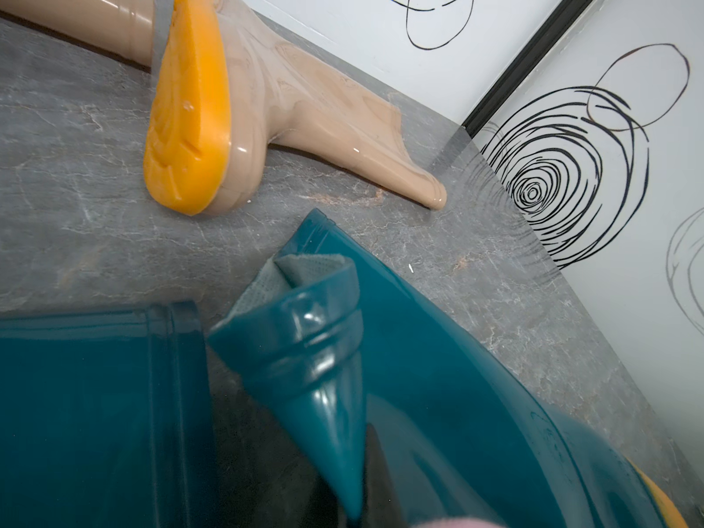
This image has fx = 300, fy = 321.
If you measured from the camera, would the spot at x=205, y=56 or the spot at x=22, y=452 be closer?
(a) the spot at x=22, y=452 (b) the spot at x=205, y=56
(a)
Estimate the distance from the camera to the spot at x=182, y=109.
(a) 4 cm (b) 12 cm (c) 7 cm
(b)
What is the depth value of the spot at x=163, y=404?
(a) 40 cm (b) 10 cm (c) 16 cm (d) 25 cm
(b)
Determine the distance from the spot at x=25, y=491 to the spot at x=22, y=452. (in centimetres) Round it.
1 cm.
Determine whether the spot at x=207, y=63 is positioned at a distance of less than 20 cm from the camera.
(a) No (b) Yes
(b)
How far does the spot at x=25, y=491 lie from the point of view of this shot?
(a) 16 cm (b) 4 cm (c) 32 cm (d) 8 cm
(d)
